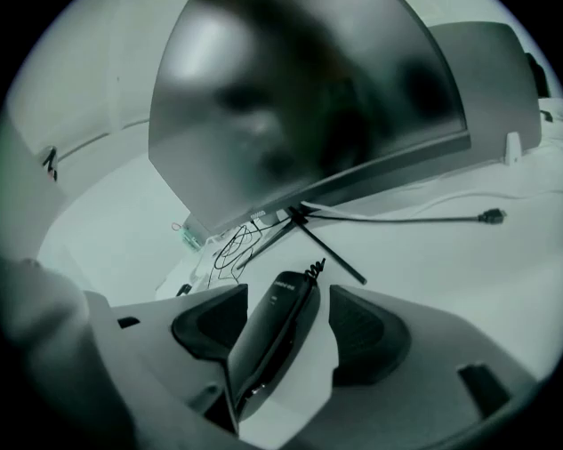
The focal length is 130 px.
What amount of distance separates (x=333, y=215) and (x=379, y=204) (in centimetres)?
8.6

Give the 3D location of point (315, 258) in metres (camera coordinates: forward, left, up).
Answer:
(0.206, -0.053, -0.053)

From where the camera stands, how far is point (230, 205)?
270 mm

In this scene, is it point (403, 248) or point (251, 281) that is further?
point (251, 281)

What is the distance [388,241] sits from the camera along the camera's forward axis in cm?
14.0

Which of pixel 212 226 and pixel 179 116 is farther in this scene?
pixel 212 226

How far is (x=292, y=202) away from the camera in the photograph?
18.7 cm

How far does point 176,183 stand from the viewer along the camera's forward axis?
307 mm

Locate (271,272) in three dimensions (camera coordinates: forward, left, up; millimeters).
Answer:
(248, 19, -91)

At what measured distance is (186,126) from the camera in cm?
19.0

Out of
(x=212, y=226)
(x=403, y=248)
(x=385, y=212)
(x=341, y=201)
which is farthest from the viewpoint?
(x=212, y=226)

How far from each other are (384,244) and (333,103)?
171 mm

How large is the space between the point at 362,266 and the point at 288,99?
0.698 ft

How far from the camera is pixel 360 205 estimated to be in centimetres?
22.0

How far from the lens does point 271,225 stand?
1.311ft

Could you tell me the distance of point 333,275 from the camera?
0.162 metres

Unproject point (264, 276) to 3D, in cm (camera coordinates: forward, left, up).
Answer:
(25.4, 3.3, -10.1)

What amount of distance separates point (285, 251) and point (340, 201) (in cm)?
15.3

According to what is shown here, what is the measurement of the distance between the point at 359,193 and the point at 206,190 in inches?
12.55

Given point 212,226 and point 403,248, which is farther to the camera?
point 212,226

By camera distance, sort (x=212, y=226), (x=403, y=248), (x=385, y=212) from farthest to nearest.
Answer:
(x=212, y=226), (x=385, y=212), (x=403, y=248)

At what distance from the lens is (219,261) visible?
466 millimetres

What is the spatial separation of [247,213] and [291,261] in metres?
0.123
